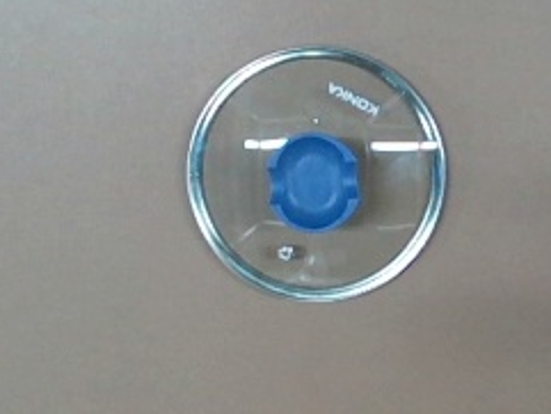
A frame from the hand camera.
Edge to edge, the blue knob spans 5 centimetres.
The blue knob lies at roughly 54 centimetres from the camera.
